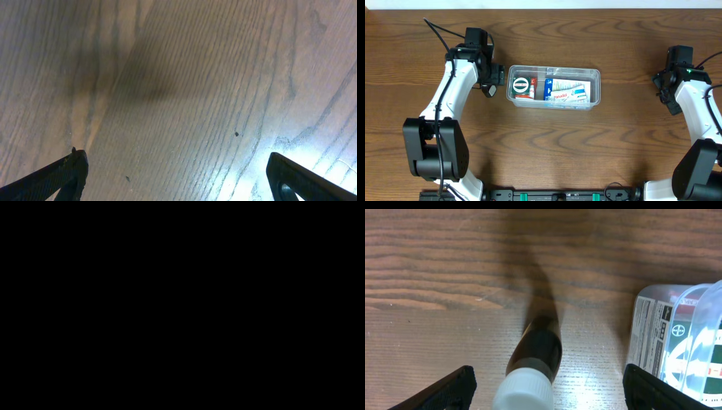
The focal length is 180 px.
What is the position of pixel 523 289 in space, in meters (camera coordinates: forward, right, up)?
(0.183, -0.021, 0.020)

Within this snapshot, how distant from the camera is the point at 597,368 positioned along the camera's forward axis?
195mm

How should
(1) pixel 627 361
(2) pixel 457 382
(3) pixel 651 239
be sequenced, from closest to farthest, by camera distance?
(2) pixel 457 382, (3) pixel 651 239, (1) pixel 627 361

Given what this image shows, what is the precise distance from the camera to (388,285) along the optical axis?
18.9cm

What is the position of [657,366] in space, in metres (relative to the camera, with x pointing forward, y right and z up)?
(0.130, 0.081, -0.041)

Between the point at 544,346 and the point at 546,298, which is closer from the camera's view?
the point at 544,346

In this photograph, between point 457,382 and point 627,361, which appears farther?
point 627,361

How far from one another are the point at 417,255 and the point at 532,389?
0.18m

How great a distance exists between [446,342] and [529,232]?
0.15 m

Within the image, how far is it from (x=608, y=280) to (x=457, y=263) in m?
0.15

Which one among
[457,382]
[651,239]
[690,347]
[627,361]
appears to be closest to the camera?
[457,382]

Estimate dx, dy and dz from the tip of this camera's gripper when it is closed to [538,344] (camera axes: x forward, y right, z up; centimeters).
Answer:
(2.6, -0.3, 1.0)

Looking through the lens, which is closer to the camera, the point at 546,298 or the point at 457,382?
the point at 457,382

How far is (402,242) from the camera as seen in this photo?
7.09 inches

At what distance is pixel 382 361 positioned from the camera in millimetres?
207

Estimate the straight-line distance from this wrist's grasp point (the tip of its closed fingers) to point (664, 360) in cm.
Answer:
8.8

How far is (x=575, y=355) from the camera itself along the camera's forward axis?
7.63 inches

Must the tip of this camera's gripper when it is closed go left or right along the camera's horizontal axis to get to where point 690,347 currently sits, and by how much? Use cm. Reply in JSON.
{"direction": "right", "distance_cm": 9.7}

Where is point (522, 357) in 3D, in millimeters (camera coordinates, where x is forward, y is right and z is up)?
(108, -13, -29)

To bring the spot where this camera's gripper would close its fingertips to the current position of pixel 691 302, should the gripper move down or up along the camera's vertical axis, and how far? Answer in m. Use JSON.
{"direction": "up", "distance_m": 0.038}

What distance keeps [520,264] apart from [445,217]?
0.280ft

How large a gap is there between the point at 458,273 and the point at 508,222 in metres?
0.07

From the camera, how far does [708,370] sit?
11.8 centimetres

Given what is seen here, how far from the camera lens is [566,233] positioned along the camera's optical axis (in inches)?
6.74

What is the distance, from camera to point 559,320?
0.615ft

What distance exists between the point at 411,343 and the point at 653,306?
0.809 feet

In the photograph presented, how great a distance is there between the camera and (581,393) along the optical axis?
0.20 m
